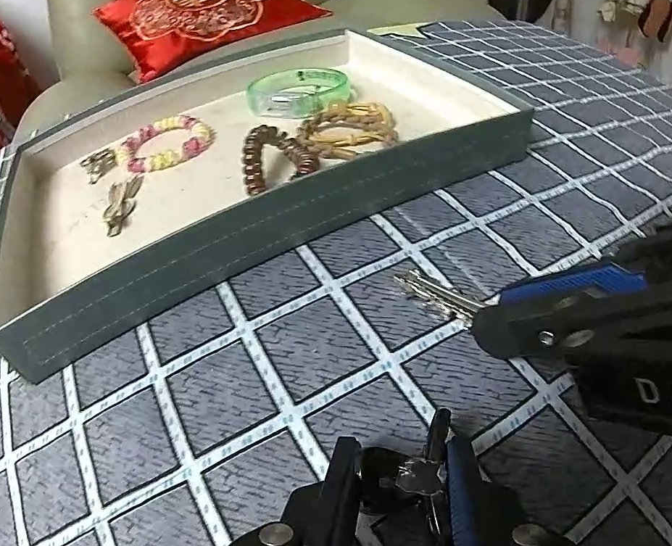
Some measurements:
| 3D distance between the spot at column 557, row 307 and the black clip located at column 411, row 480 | 6.1 cm |
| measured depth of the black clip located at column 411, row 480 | 10.7 cm |
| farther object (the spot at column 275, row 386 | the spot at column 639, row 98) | the spot at column 639, row 98 |
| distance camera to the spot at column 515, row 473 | 12.0 cm |
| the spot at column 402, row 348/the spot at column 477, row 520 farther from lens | the spot at column 402, row 348 |
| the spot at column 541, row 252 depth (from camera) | 18.9 cm |
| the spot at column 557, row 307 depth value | 11.0 cm |
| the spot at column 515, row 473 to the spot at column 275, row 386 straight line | 8.6 cm |
